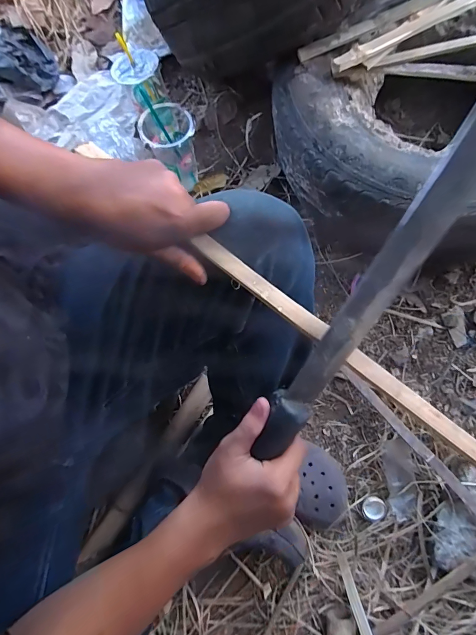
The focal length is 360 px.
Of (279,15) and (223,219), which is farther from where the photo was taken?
(279,15)

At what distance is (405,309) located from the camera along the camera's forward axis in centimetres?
65.7

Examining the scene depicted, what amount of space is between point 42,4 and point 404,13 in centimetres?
93.9

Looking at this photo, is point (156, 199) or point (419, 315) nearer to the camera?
point (156, 199)

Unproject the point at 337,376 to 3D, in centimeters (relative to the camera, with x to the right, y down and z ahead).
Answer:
(19.4, 11.4, 66.0)

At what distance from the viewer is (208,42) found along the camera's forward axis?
63.7 centimetres

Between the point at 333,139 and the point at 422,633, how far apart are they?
29.81 inches

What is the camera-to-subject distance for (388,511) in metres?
0.58

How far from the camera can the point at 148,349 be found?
1.307ft

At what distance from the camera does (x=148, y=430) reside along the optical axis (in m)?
0.65

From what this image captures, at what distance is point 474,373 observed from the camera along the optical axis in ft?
2.00

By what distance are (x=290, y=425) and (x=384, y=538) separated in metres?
0.45

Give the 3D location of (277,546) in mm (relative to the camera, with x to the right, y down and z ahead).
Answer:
(64, 338, 517)

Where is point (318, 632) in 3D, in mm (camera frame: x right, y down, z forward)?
(135, 509, 556)

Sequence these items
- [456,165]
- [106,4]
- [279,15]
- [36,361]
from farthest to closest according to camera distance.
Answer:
[106,4], [279,15], [36,361], [456,165]

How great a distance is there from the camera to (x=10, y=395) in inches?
11.20

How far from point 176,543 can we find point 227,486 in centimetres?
6.8

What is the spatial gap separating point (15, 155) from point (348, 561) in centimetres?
70.3

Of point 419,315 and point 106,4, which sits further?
point 106,4

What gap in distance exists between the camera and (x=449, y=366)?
2.036 ft

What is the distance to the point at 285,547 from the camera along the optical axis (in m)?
0.52

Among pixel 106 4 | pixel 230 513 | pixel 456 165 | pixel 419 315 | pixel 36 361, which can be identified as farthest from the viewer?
pixel 106 4

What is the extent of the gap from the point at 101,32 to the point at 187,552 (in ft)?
4.00
